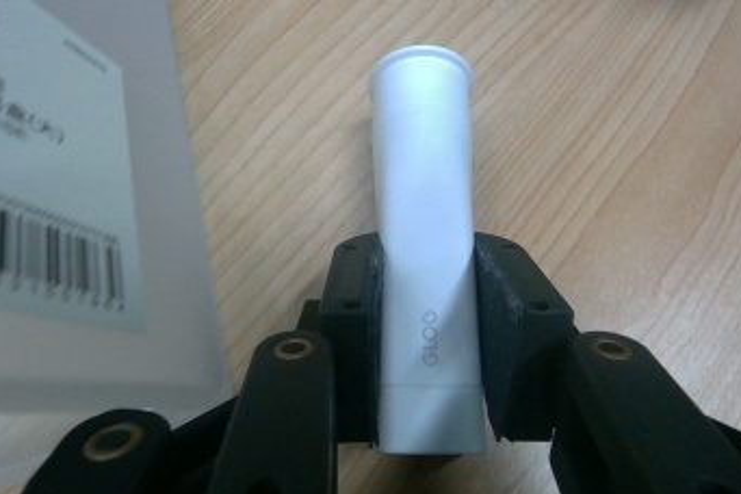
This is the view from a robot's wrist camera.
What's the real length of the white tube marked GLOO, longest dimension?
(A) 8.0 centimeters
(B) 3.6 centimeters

(A) 8.0 centimeters

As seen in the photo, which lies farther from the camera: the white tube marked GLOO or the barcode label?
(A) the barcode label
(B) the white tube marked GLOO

(B) the white tube marked GLOO

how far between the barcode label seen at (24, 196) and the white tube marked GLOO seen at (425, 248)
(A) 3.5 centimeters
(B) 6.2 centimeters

(B) 6.2 centimeters

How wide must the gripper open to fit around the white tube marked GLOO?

1.7 centimeters

